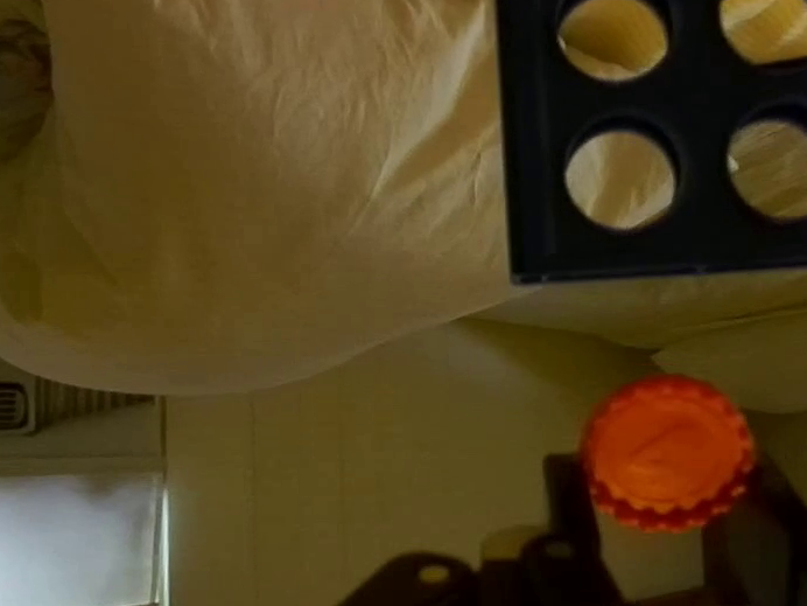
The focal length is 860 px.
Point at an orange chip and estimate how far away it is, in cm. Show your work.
Location: (669, 446)
Edge pixels: (586, 473), (751, 434)
Size in pixels = √((751 - 586)² + (473 - 434)²) = 170 px
Actual size ≈ 3.2 cm
Distance = focal length × actual size / size in pixels = 860 × 3.2 / 170 = 16.2 cm
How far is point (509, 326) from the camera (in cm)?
180.5
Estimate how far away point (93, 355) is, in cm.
55.2
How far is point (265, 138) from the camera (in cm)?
42.8
